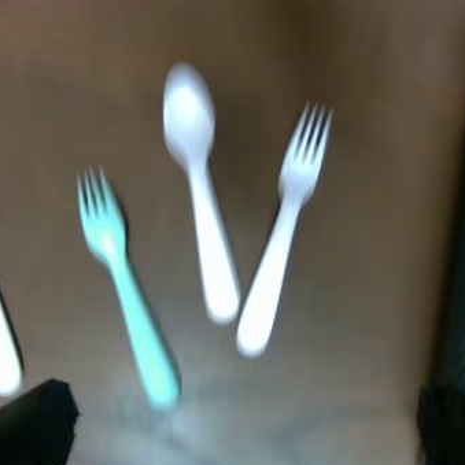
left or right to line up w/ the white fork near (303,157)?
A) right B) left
A

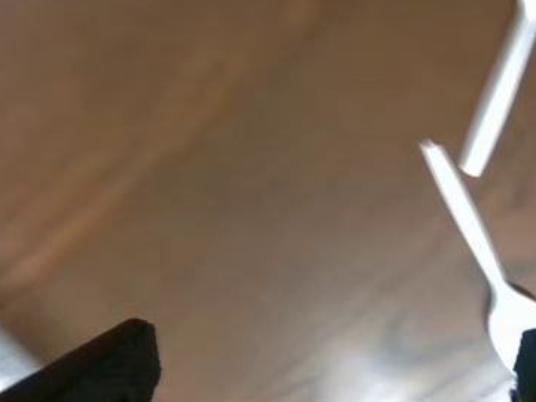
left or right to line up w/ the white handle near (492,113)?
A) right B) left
A

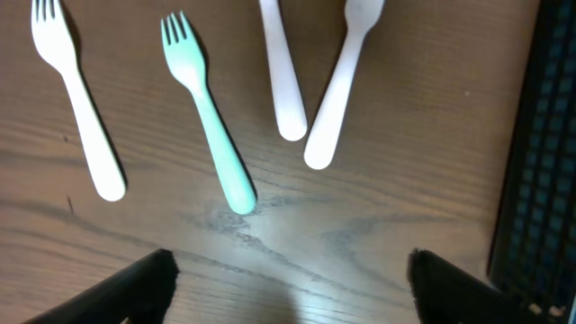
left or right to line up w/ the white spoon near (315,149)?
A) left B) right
B

